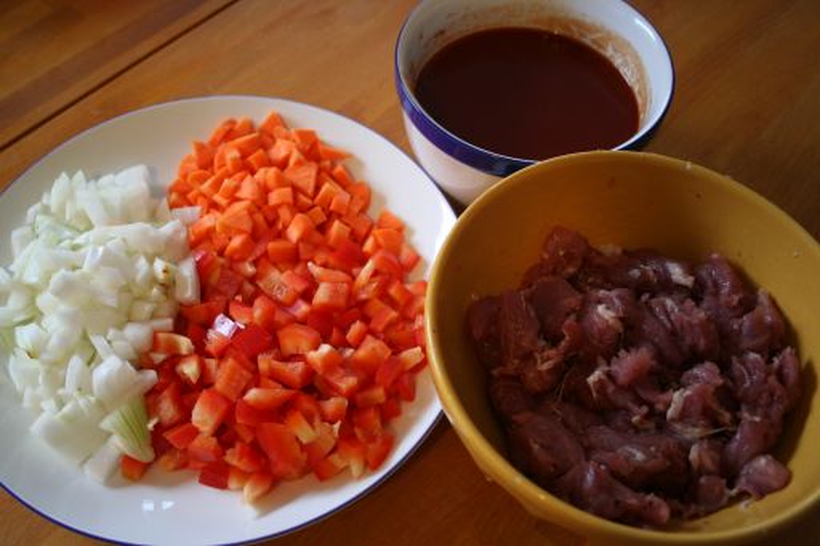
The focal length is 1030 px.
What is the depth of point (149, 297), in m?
0.532
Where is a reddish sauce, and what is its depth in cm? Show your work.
Location: (527, 93)
Endpoints: (418, 77), (636, 109)
Size in pixels = √((636 - 418)² + (109 - 77)²) = 220 px
Real size ≈ 11.8 cm
Distance = focal length × real size / size in pixels = 1030 × 11.8 / 220 = 55.2 cm
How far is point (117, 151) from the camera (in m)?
0.586
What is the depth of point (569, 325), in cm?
44.9
